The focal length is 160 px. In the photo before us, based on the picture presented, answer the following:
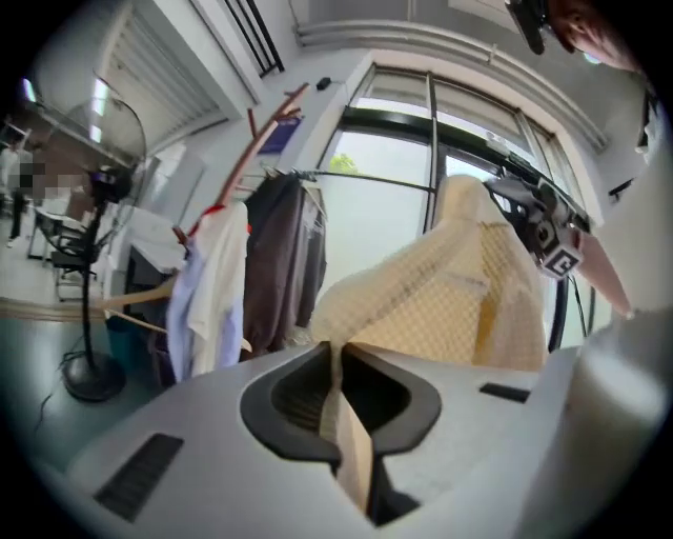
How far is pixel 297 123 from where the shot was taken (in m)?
1.012

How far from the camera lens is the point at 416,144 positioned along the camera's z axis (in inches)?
48.51

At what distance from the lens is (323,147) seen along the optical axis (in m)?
1.210

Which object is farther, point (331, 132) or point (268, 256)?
point (331, 132)

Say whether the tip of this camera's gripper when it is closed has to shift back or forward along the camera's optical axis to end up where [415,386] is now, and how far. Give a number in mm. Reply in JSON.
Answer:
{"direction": "back", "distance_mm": 57}

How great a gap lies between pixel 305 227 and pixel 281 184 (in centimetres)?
20.9

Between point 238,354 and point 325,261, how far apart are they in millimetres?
726

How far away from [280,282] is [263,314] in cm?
12.2

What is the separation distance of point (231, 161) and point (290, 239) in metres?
1.219

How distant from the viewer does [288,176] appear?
23.64 inches

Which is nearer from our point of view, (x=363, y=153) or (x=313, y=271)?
(x=313, y=271)

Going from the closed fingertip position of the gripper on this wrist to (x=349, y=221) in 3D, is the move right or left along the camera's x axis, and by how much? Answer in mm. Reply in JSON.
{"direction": "right", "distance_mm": 105}

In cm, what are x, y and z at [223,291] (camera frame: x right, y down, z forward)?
(-24.2, 5.6, 30.2)

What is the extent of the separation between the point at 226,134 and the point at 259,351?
2114mm

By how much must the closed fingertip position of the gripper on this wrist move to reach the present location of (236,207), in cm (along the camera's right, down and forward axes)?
(-24.8, -19.3, 22.7)

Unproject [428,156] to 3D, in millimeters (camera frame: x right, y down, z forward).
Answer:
(838, -977, 1136)

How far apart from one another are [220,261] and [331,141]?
148.1cm

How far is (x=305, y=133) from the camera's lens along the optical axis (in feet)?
3.209

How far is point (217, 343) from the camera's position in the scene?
0.292m

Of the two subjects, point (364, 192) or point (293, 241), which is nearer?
point (293, 241)

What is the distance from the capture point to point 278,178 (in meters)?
0.594

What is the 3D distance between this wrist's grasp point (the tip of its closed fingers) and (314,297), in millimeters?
794

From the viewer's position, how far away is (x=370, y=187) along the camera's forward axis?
3.967 ft

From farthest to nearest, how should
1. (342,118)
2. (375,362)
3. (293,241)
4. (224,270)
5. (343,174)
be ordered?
(342,118) > (343,174) > (293,241) > (224,270) > (375,362)

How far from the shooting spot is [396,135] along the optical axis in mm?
1251

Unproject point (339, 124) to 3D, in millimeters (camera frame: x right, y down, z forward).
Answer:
(42, -1397, 1272)

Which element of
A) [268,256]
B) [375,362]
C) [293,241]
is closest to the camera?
[375,362]
